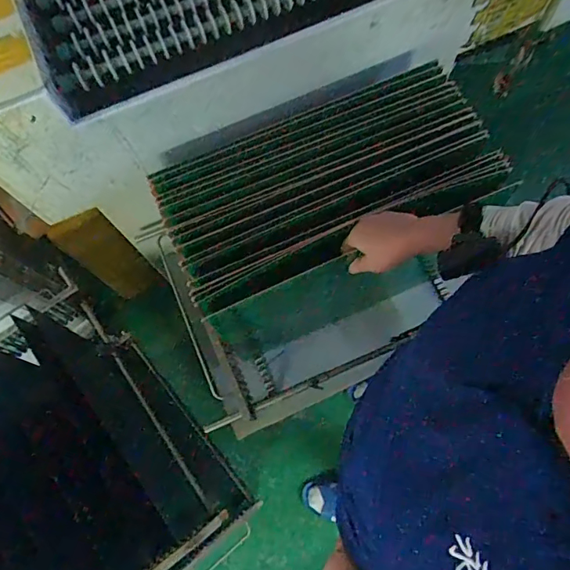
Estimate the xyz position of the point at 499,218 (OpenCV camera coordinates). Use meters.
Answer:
(0.251, -0.077, 0.563)

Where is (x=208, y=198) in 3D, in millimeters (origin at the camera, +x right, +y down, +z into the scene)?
(-120, -136, 756)

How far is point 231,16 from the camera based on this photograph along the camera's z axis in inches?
31.63

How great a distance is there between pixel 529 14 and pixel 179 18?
627mm

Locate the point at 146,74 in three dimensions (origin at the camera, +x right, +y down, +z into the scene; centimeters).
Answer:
(-22.0, -33.3, 76.5)

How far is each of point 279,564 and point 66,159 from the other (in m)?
1.277

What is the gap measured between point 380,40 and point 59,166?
0.545m

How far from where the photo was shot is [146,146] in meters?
0.790

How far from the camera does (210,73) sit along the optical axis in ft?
2.312

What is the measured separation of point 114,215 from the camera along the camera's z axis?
3.100 feet

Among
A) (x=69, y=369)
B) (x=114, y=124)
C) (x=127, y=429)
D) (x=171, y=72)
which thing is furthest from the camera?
(x=127, y=429)

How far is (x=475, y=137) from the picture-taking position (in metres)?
0.746

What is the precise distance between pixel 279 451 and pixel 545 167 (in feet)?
3.815

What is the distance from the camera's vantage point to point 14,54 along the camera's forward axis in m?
0.645

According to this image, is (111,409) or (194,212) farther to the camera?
(111,409)

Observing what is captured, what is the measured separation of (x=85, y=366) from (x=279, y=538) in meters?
0.802

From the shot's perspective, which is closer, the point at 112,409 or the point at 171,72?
the point at 171,72

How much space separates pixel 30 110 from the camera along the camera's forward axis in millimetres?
634

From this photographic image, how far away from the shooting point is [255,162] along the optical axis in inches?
30.24

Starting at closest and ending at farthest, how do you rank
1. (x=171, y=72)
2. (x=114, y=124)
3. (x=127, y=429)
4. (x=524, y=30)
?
(x=114, y=124) → (x=171, y=72) → (x=524, y=30) → (x=127, y=429)

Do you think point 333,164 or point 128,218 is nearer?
point 333,164

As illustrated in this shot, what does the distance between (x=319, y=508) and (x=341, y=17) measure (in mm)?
1312

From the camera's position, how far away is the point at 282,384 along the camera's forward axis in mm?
1067
